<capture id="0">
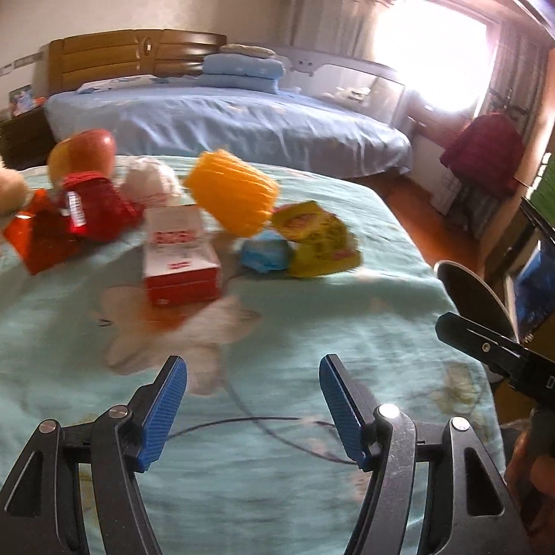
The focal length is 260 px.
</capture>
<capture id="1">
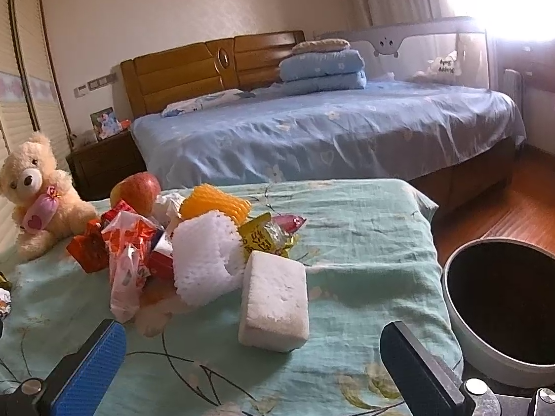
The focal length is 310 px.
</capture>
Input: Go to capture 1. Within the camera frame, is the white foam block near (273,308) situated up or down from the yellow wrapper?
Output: Down.
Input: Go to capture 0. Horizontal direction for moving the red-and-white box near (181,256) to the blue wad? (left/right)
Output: Right.
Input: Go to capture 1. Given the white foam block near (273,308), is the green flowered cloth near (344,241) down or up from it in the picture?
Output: Up.
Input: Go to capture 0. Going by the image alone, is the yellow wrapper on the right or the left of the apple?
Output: Right.
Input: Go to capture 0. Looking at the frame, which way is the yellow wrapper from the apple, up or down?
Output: Down.
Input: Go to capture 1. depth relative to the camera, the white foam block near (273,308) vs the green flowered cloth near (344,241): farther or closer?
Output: Closer.
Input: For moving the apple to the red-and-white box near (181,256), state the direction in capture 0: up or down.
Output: Down.
